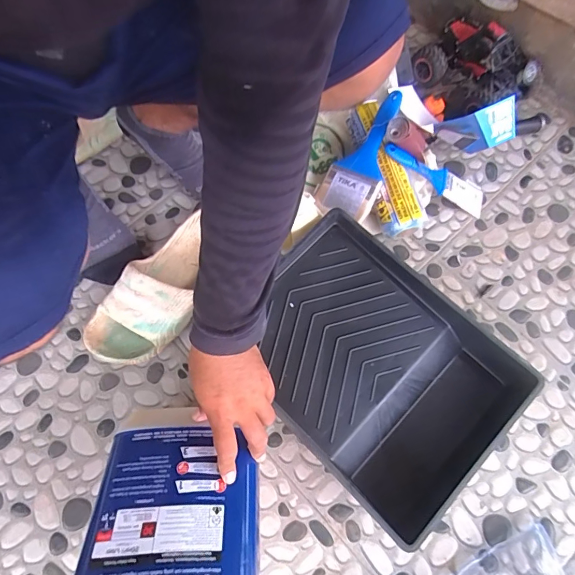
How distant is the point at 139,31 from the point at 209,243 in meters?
0.218

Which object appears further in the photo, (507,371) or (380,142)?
(380,142)

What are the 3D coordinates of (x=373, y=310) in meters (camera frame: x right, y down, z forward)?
(0.128, 0.034, 0.606)

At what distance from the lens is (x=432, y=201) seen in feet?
2.251

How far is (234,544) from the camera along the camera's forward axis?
40.0 cm

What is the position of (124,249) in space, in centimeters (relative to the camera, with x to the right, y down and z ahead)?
(-26.2, -6.1, 65.5)

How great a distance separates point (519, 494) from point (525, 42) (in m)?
0.722

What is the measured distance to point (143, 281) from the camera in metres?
0.569

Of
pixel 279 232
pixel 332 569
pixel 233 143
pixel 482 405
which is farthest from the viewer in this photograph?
pixel 482 405

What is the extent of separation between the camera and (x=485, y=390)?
58.9 centimetres

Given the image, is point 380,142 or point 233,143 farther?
point 380,142

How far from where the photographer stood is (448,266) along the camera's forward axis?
656 mm

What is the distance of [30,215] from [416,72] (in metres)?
0.708

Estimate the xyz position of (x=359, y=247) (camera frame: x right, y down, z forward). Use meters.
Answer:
(0.111, -0.061, 0.627)

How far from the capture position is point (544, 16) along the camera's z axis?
2.143 ft

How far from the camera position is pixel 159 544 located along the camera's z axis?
38.9 centimetres

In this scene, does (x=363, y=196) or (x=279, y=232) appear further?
(x=363, y=196)

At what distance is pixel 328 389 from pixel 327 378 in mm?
15

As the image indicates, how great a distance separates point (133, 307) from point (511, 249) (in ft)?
1.956

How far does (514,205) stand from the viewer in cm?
68.6

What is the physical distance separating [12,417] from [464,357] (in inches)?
26.44

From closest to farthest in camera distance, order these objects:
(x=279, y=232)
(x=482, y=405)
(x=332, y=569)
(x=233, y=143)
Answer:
(x=233, y=143) → (x=279, y=232) → (x=332, y=569) → (x=482, y=405)

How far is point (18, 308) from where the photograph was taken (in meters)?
0.270
